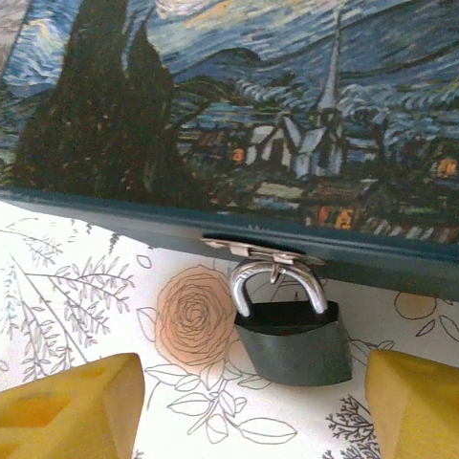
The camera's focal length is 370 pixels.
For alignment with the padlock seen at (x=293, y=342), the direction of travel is right.
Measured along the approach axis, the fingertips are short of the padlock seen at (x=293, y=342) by 1.2 centimetres.
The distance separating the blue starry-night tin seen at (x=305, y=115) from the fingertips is 6.2 centimetres.
